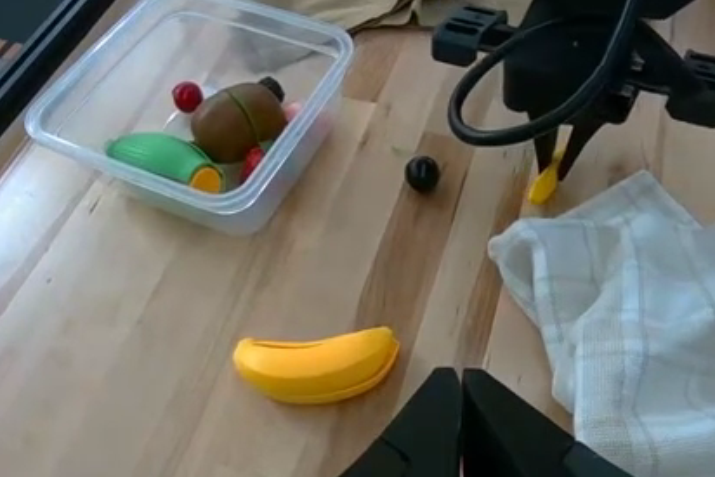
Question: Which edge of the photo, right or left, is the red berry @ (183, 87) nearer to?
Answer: left

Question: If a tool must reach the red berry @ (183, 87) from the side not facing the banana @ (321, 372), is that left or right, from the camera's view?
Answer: left

